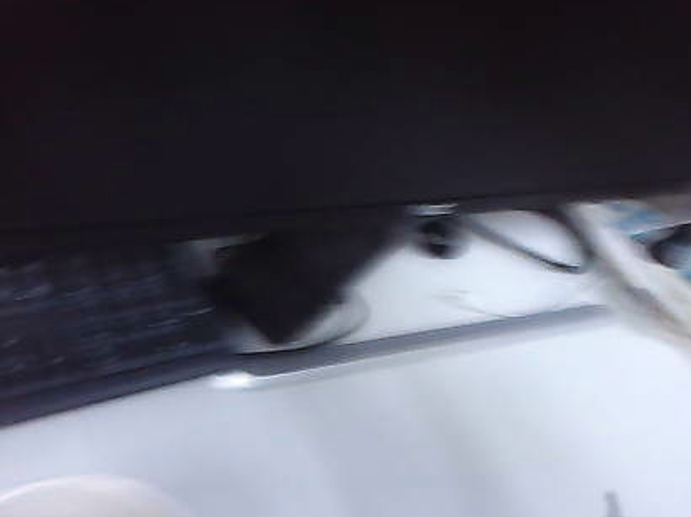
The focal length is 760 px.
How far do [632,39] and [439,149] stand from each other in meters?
0.140

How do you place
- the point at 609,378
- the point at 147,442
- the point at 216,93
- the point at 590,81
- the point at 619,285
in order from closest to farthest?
the point at 216,93 → the point at 147,442 → the point at 590,81 → the point at 609,378 → the point at 619,285

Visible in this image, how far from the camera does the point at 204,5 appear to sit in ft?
1.105

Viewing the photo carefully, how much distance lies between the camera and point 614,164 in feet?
1.803

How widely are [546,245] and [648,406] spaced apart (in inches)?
6.88

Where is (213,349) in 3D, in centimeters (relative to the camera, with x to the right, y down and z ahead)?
(-7.8, 5.4, 45.6)

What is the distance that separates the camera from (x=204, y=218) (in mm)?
423

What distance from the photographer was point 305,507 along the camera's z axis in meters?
0.414

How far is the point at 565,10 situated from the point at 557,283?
0.259m

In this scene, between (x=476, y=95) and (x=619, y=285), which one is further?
(x=619, y=285)

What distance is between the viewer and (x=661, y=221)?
75.2 centimetres

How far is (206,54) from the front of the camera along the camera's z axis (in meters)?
0.354

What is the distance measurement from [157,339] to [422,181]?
18.5cm

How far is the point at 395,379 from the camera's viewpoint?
1.648 ft

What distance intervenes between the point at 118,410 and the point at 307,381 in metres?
0.113

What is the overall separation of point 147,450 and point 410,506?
0.148 m

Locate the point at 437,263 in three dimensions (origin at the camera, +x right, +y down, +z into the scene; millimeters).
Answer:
(73, 4, 605)

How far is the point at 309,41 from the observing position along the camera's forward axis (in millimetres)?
371

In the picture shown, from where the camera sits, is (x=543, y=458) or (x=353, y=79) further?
(x=543, y=458)

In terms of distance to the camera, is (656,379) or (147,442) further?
(656,379)

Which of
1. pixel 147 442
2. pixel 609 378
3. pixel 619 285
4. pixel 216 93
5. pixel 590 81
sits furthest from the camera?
pixel 619 285

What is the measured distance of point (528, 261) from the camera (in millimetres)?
637

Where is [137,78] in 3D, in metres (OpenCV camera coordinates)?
(-0.092, -0.080, 0.348)
